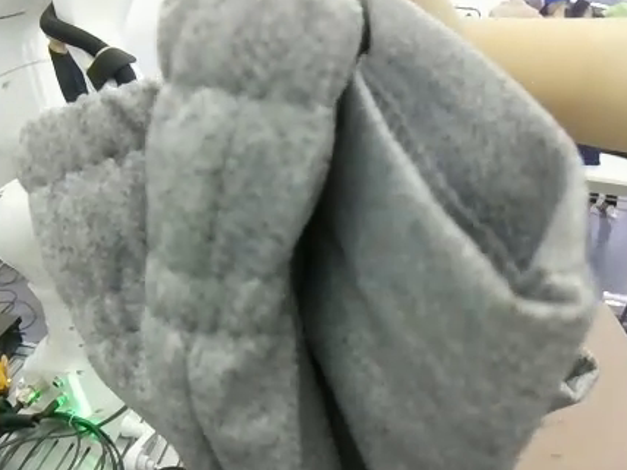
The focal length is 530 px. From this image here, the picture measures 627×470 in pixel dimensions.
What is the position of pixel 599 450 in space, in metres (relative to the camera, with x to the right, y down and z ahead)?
(0.329, 0.244, 0.512)

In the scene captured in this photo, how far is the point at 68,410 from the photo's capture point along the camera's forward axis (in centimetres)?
73.1

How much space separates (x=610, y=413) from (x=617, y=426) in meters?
0.03

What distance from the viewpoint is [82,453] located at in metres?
0.69

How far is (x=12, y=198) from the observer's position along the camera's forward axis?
56.7 centimetres

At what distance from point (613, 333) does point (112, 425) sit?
2.620 feet

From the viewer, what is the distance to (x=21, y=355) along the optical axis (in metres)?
0.90

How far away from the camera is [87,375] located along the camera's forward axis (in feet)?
2.46

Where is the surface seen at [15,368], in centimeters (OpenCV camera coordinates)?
(-55.5, 24.1, 85.6)

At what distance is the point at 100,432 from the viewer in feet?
2.33

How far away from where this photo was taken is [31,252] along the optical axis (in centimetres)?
59.6

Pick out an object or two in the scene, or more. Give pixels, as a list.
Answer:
- cloth (334, 306)

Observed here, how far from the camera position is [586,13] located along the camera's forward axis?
370.4cm
